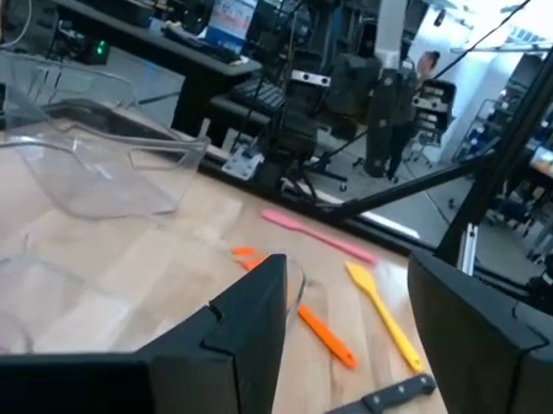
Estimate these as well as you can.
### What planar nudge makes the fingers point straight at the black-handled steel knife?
Move the gripper 7.7 cm to the right and 24.6 cm down.

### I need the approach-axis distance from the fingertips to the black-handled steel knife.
Approximately 19.2 cm.

